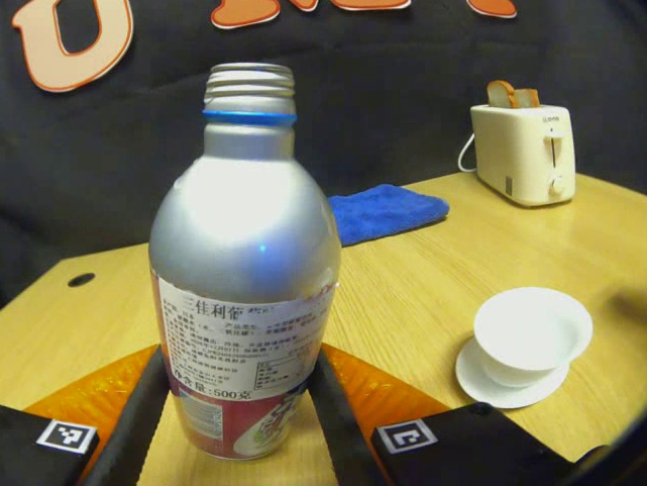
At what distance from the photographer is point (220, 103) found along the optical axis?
2.98 inches

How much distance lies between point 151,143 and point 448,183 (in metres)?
0.558

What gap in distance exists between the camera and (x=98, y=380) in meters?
0.089

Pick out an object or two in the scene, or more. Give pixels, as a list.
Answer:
- white teacup [532, 331]
- silver water bottle [242, 272]

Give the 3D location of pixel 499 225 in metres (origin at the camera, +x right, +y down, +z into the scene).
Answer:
(0.251, -0.020, 0.406)

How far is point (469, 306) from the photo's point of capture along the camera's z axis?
0.866 feet

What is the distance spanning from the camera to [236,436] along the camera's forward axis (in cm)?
10.9

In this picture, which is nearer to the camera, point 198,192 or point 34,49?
point 198,192

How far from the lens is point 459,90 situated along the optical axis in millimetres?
532

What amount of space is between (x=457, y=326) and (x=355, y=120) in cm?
42.8

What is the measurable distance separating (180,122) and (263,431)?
509 millimetres

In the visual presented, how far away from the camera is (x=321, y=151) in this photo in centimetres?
53.8

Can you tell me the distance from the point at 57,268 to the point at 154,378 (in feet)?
1.891

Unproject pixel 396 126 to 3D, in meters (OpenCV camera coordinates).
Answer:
(0.148, -0.238, 0.565)

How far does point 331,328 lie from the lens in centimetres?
26.5

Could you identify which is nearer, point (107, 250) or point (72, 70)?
point (72, 70)

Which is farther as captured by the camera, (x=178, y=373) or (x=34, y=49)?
(x=34, y=49)

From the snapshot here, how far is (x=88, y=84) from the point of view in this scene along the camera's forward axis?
14.88 inches
